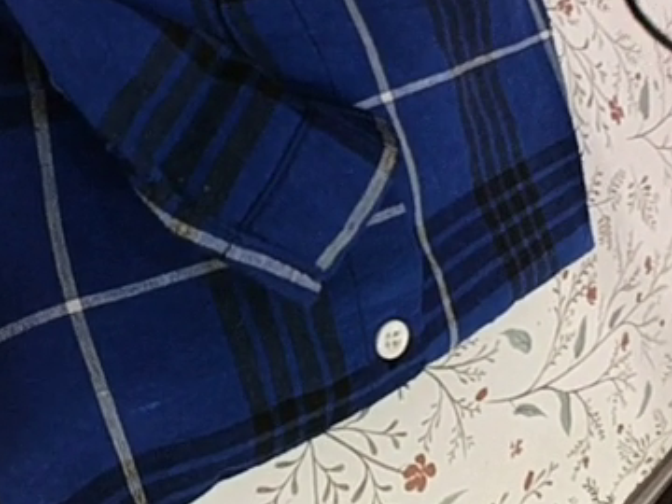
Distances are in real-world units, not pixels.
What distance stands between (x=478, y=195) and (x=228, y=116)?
127 mm

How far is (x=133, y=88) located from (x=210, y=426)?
91 millimetres

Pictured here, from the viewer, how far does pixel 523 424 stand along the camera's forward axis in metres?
0.30

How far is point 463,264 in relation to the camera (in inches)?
8.97

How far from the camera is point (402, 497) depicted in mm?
252

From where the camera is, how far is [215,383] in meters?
0.17

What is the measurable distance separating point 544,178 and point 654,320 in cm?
20.7

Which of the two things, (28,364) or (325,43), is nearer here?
(28,364)

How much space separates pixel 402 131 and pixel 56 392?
0.13 m

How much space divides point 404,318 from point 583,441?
0.21 metres

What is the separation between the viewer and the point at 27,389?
0.13 meters

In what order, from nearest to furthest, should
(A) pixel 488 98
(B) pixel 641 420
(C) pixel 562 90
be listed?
(A) pixel 488 98, (C) pixel 562 90, (B) pixel 641 420

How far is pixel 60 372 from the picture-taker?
13.7cm

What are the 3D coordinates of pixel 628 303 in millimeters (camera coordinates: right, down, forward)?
(184, 33, 372)

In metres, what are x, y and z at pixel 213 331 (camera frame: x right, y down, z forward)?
(-0.032, 0.021, 0.164)

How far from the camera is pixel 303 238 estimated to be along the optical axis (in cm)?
14.3

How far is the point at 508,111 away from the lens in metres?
0.25

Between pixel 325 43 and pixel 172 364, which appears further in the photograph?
pixel 325 43

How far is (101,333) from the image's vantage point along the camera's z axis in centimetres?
14.5

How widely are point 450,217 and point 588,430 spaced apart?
0.650 ft

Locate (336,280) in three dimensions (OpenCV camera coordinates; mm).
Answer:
(0, 8, 182)

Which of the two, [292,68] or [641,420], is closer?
[292,68]

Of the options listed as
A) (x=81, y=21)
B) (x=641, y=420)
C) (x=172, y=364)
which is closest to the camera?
(x=81, y=21)
